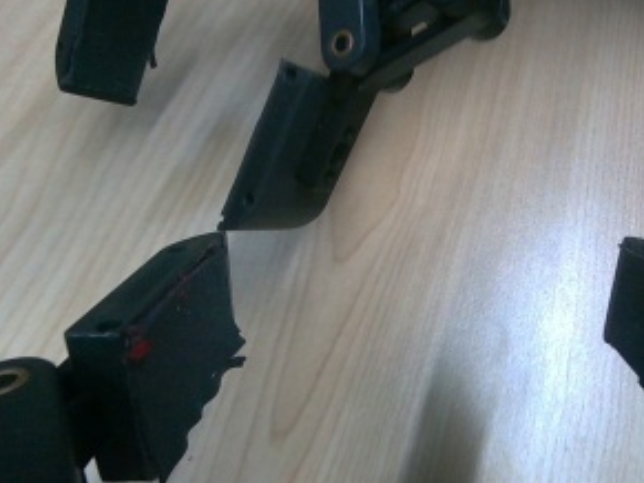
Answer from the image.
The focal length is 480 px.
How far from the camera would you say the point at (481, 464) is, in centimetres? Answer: Approximately 13.3 cm.
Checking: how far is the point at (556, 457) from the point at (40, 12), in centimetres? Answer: Somewhere around 27.1 cm.
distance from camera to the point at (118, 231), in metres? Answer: Roughly 0.176 m from the viewpoint.
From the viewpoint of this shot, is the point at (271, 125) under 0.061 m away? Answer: No
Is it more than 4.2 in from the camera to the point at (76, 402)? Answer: No
